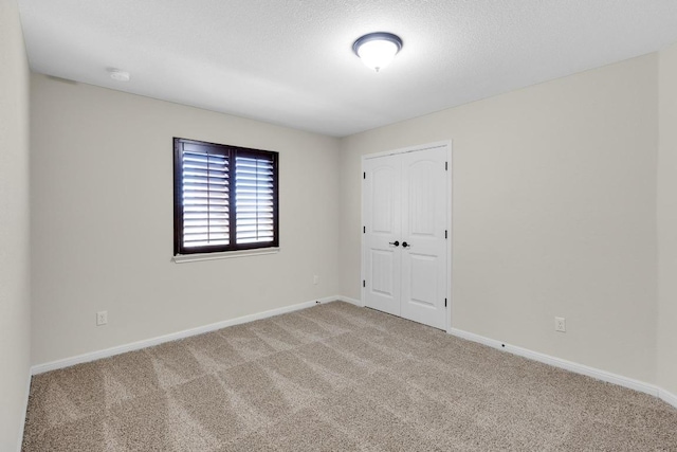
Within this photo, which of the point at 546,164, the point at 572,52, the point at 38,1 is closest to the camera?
the point at 38,1

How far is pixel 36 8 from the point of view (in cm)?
189

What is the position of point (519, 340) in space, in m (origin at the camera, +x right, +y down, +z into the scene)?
(1.70, 1.07, 3.13)

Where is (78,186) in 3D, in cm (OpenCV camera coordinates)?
(-226, -34, 290)

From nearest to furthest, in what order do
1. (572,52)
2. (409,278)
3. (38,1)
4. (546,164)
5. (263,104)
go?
(38,1) → (572,52) → (546,164) → (263,104) → (409,278)

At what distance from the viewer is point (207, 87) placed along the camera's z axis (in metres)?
3.01

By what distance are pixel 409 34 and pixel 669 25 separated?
5.18ft

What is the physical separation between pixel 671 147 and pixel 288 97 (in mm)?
3053

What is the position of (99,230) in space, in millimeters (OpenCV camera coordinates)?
(-2151, 38, 3014)

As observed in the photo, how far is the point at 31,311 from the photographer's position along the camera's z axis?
2670 mm

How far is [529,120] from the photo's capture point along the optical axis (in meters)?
3.02

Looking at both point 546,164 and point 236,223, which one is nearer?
point 546,164

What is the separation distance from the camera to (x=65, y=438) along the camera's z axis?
1.94 m

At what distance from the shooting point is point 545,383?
2.58 metres

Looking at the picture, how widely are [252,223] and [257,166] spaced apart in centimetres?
70

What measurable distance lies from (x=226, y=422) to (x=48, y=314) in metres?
1.91

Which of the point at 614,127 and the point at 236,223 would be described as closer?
the point at 614,127

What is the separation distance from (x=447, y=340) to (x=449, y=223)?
1231mm

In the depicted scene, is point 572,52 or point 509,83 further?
point 509,83

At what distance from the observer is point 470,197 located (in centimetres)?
349

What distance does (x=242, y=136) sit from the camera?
13.0 ft

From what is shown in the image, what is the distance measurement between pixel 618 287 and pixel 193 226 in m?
3.85

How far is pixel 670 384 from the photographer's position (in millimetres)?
2316
